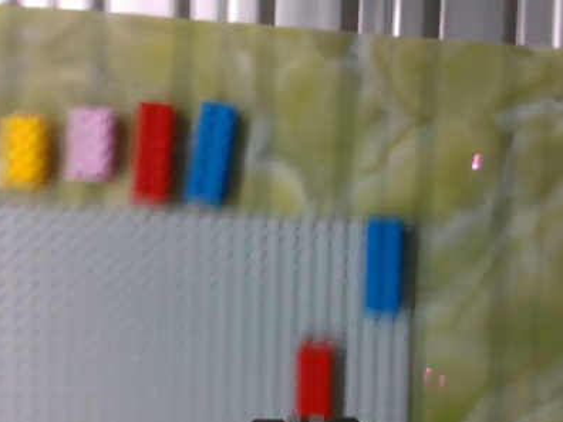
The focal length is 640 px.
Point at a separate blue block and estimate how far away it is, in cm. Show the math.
Position in the image: (213, 148)
Edges: (203, 203), (221, 104)
Apparent size = √((221 - 203)² + (203 - 104)²) = 101 px
Real size ≈ 4.7 cm
Depth = focal length · real size / apparent size = 640 · 4.7 / 101 = 29.8 cm
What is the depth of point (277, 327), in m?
0.31
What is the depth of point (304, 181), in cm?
30.9
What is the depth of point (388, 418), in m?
0.31
